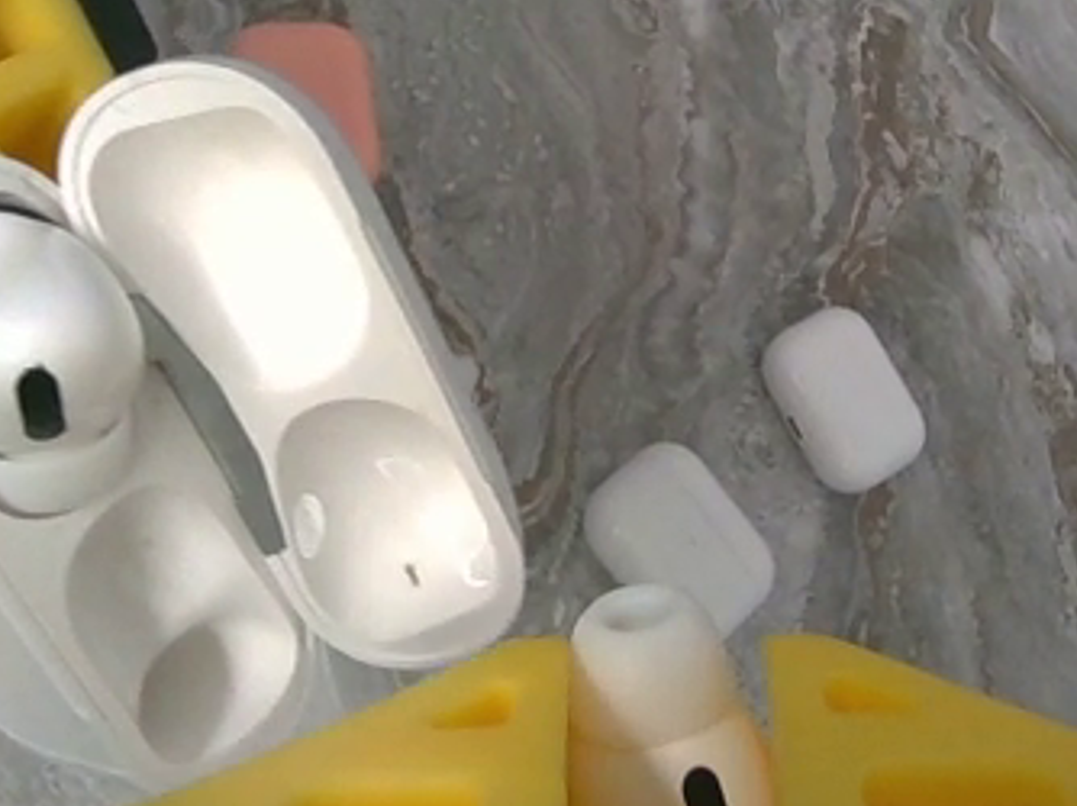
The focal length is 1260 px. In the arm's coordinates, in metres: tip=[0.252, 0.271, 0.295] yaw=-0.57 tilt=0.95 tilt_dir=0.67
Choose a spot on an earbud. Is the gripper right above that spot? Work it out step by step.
Earbud: at (669, 778)
Spot straight below the gripper: (669, 700)
Offset right in the image ~ -0.003 m
Offset up in the image ~ -0.006 m
Image right, in the arm's axes = (cos(yaw), sin(yaw)) = (cos(-0.57), sin(-0.57)) = (0.842, -0.540)
Image up, in the arm's axes = (-sin(yaw), cos(yaw)) = (0.540, 0.842)
Move = offset right * image right + offset up * image up = -0.003 * (0.842, -0.540) + (-0.006) * (0.540, 0.842) = (-0.006, -0.003) m
Goal = tip + move = (0.252, 0.271) + (-0.006, -0.003) = (0.246, 0.268) m
Distance to move = sqrt((-0.006)**2 + (-0.003)**2) = 0.007 m
Lined up (within 0.02 m)? 0.007 < 0.02, so yes
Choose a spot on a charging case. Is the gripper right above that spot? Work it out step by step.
Charging case: at (140, 633)
Spot straight below the gripper: (669, 700)
Offset right in the image ~ -0.036 m
Offset up in the image ~ 0.006 m
Image right, in the arm's axes = (cos(yaw), sin(yaw)) = (cos(-0.57), sin(-0.57)) = (0.842, -0.540)
Image up, in the arm's axes = (-sin(yaw), cos(yaw)) = (0.540, 0.842)
Move = offset right * image right + offset up * image up = -0.036 * (0.842, -0.540) + 0.006 * (0.540, 0.842) = (-0.027, 0.024) m
Goal = tip + move = (0.252, 0.271) + (-0.027, 0.024) = (0.225, 0.295) m
Distance to move = sqrt((-0.027)**2 + 0.024**2) = 0.036 m
Lined up (within 0.02 m)? 0.036 >= 0.02, so no
